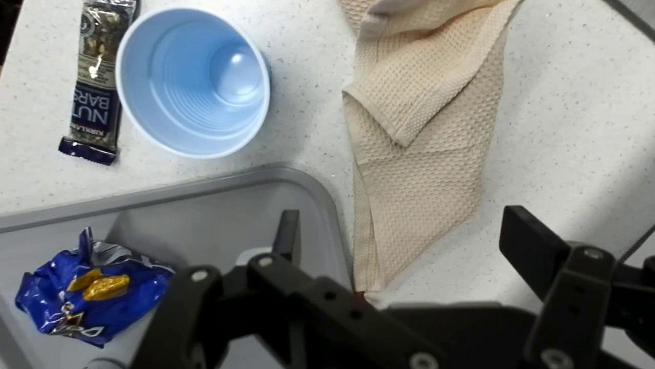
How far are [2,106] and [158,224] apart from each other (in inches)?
6.77

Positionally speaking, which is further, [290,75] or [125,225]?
[125,225]

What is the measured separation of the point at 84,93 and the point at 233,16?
0.472ft

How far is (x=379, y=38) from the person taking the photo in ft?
1.045

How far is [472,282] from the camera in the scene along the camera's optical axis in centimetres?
42.0

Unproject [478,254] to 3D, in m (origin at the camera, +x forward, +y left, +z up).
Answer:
(0.408, -0.161, -0.076)

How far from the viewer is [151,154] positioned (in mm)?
360

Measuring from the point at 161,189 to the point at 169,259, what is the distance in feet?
0.269

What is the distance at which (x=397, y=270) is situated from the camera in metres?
0.393

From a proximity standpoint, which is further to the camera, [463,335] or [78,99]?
[78,99]

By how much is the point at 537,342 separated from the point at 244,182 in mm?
313

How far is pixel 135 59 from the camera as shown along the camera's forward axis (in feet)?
0.778

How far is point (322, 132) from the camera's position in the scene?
1.170 feet

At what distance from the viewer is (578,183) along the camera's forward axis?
37.8cm

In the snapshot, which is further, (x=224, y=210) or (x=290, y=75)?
(x=224, y=210)

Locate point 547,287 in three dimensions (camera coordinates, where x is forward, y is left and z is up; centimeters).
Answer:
(12.9, -7.5, -3.5)

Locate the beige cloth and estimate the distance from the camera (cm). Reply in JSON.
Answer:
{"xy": [424, 180], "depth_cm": 36.0}

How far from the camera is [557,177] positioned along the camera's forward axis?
37.6cm
